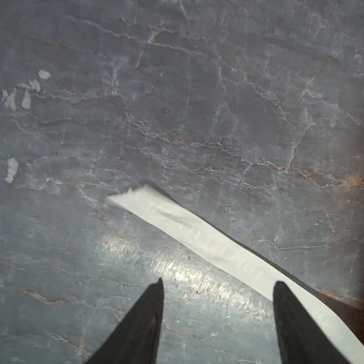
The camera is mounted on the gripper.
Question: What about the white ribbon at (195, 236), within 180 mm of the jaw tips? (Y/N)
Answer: Y

